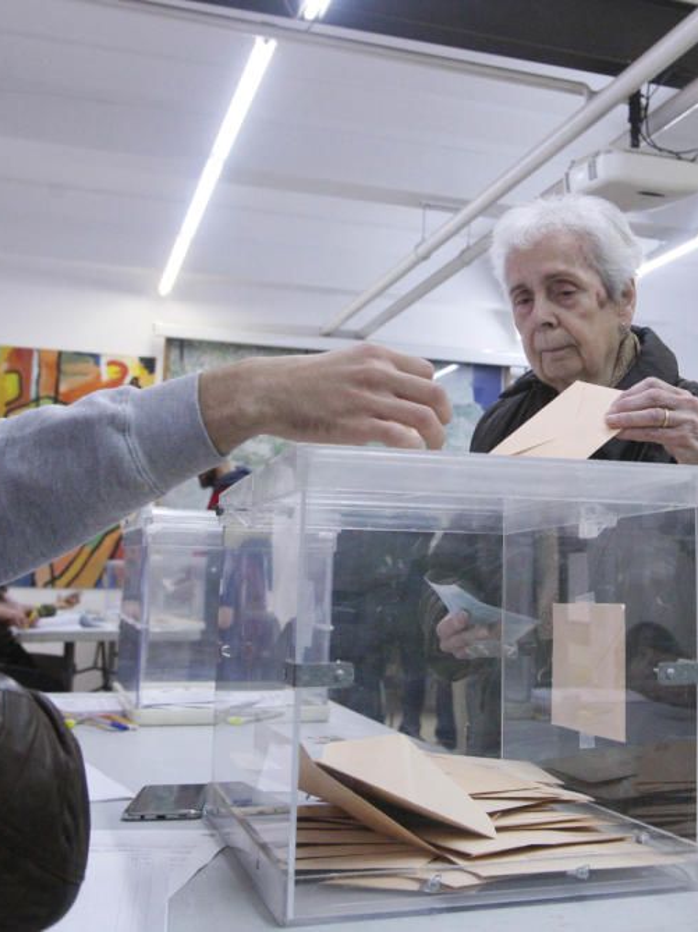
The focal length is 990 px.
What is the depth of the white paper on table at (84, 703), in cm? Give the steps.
Edges: (52, 704), (124, 704)
True size ≈ 13.6 cm
Size in the image = 124 - 52 = 72 px
Depth = focal length · true size / size in the image = 990 · 13.6 / 72 = 187.0 cm
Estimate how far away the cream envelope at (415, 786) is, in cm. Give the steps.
Edges: (325, 745), (495, 833)
True size ≈ 13.7 cm
Size in the image = √((495 - 325)² + (833 - 745)²) = 191 px
Depth = focal length · true size / size in the image = 990 · 13.7 / 191 = 71.0 cm
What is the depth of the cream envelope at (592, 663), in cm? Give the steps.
Edges: (588, 601), (588, 736)
True size ≈ 11.2 cm
Size in the image = 736 - 601 = 135 px
Depth = focal length · true size / size in the image = 990 · 11.2 / 135 = 82.1 cm
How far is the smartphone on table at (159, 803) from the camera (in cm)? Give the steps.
Edges: (128, 804), (206, 802)
True size ≈ 7.5 cm
Size in the image = √((206 - 128)² + (804 - 802)²) = 78 px
Depth = focal length · true size / size in the image = 990 · 7.5 / 78 = 95.2 cm
